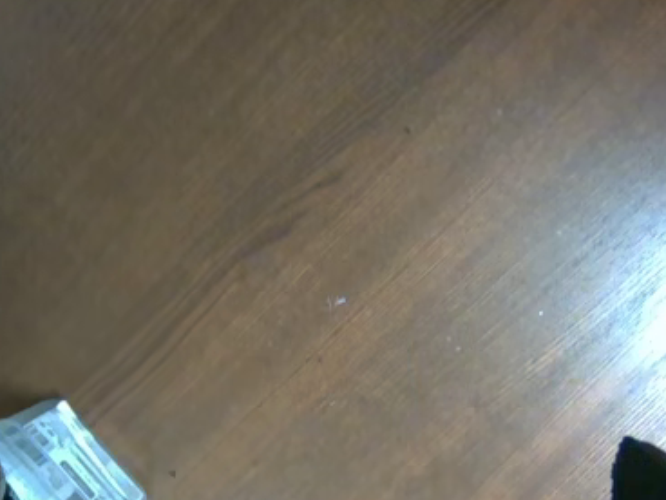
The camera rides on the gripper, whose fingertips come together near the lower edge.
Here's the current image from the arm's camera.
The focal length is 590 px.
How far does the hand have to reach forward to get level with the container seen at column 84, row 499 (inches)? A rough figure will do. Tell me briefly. Approx. 8 in.
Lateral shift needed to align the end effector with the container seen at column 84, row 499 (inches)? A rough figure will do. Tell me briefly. Estimate: 5 in left.
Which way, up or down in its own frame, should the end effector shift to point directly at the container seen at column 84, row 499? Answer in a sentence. It's down.
